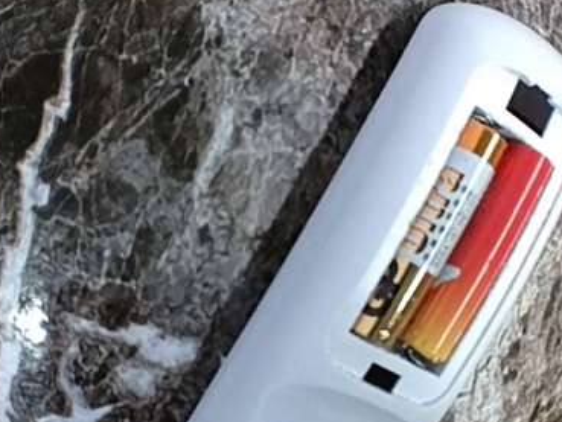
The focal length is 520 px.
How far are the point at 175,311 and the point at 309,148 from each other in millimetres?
42

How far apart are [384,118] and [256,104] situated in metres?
0.026

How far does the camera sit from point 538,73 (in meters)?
0.088

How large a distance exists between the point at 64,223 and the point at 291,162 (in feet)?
0.151

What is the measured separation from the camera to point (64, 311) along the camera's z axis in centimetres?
9.8

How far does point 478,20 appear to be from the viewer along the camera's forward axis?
0.088 m

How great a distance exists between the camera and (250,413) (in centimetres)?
8.6

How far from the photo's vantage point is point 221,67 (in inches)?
3.84

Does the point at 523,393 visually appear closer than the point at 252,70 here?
No

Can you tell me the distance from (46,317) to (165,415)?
0.106 ft

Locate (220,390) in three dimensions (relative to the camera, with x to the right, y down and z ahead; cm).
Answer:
(-1.1, 3.3, 9.3)

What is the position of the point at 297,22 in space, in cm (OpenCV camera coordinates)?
(0.4, -3.7, 9.9)

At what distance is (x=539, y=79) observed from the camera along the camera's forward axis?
8.8 cm

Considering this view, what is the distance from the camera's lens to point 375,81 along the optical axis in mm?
103

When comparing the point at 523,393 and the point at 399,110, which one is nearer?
the point at 399,110

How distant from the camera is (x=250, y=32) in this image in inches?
3.84

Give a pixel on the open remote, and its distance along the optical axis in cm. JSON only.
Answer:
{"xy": [302, 399], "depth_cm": 8.7}
